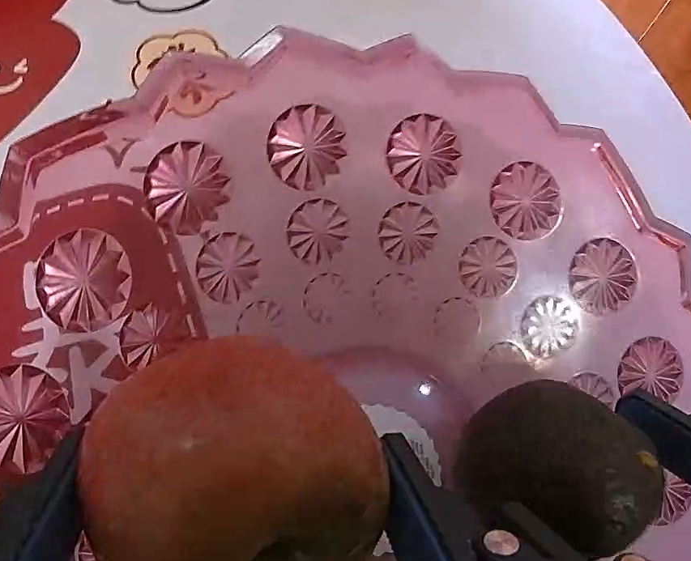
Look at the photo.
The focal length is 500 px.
Compute the depth of the red-green apple at pixel column 230, row 480 in camera coordinates.
[A] 47.3 cm
[B] 13.8 cm
[C] 7.4 cm
[D] 25.5 cm
Answer:
C
Measured from the camera, is the pink faceted plastic fruit tray at pixel column 432, row 219 farther than the avocado at pixel column 560, row 464?
[A] Yes
[B] No
Answer:
A
Tell me the distance from the viewpoint to point column 105, row 235.
[A] 49.5 cm
[B] 6.6 cm
[C] 25.3 cm
[D] 12.9 cm
Answer:
D
